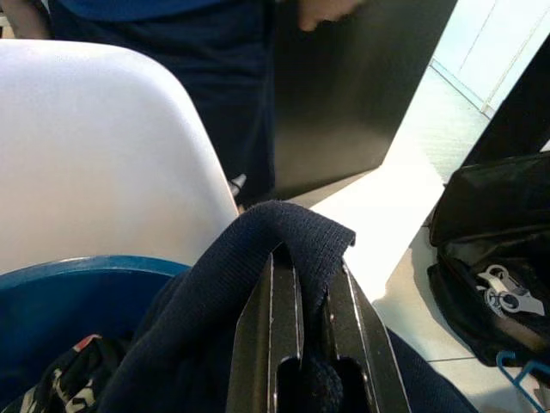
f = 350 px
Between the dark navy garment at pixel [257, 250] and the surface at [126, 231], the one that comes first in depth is the dark navy garment at pixel [257, 250].
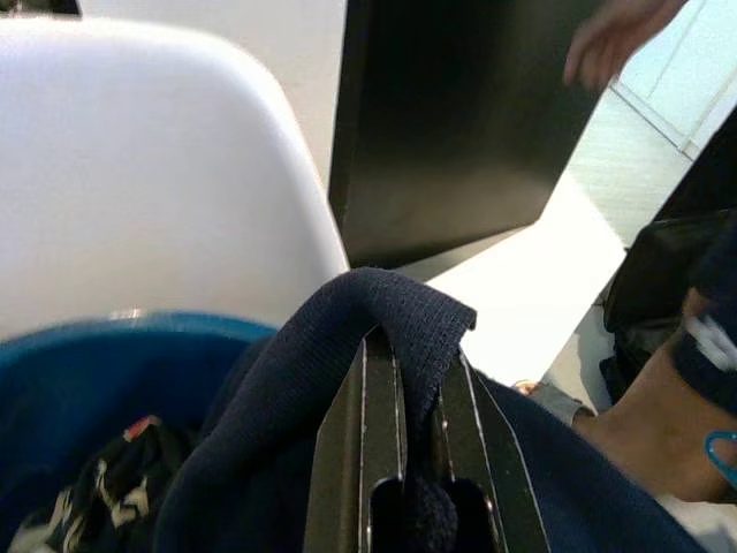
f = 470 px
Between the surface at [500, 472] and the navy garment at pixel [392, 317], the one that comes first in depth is the surface at [500, 472].
